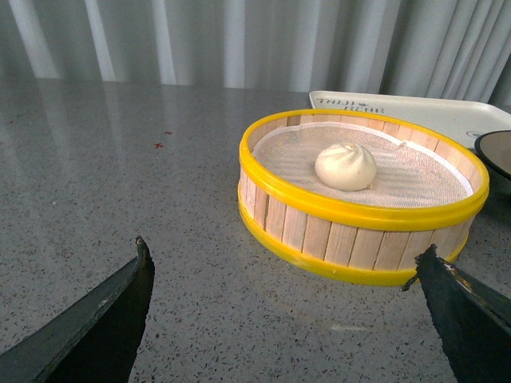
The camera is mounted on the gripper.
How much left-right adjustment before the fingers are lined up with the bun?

Right by 7.3cm.

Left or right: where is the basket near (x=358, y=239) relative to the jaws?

Right.

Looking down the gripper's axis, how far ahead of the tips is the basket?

9.5cm.

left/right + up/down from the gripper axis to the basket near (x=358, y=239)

Right by 6.2cm, down by 6.4cm.

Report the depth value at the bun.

28.8cm.

